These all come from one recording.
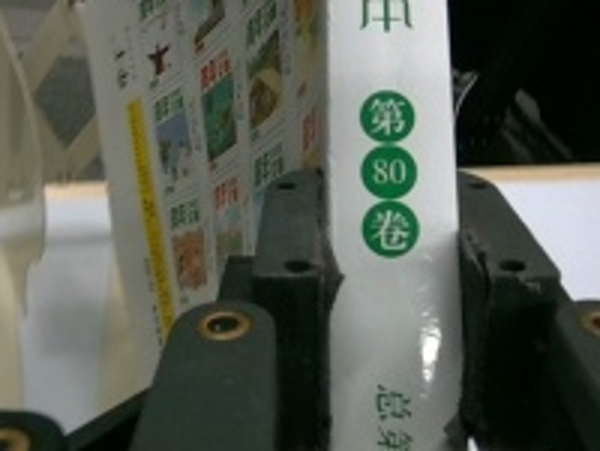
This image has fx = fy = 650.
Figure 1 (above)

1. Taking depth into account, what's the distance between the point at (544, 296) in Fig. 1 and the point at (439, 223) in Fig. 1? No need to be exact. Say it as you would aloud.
eighteen millimetres
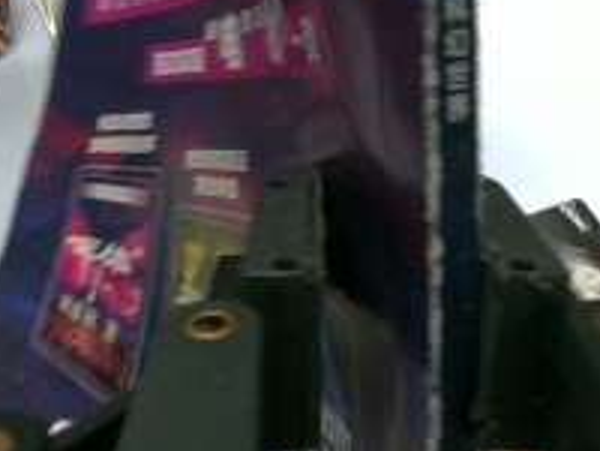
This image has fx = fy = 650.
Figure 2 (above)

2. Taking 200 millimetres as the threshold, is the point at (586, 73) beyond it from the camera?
yes
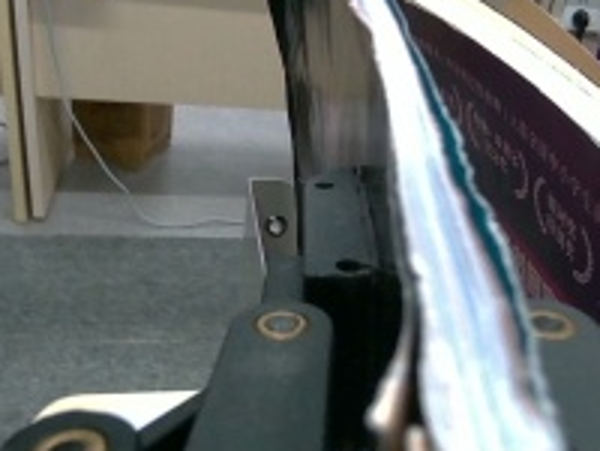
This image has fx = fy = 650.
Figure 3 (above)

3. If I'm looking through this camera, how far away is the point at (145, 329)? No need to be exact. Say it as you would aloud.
one thousand three hundred forty-nine millimetres
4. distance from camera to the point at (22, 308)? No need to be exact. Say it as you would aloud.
one thousand three hundred fifty-three millimetres
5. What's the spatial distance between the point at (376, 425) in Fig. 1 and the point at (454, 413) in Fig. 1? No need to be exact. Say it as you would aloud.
ten millimetres
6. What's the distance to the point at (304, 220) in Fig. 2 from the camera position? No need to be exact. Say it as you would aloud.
ninety-one millimetres
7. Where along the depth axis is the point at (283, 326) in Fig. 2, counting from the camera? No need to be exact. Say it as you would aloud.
eighty millimetres
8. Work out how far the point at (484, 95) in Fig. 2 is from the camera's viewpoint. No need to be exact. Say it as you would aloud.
three hundred thirty millimetres
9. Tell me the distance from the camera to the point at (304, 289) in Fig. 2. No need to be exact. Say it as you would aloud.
seventy-eight millimetres
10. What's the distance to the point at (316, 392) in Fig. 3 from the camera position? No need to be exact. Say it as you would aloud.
sixty-six millimetres
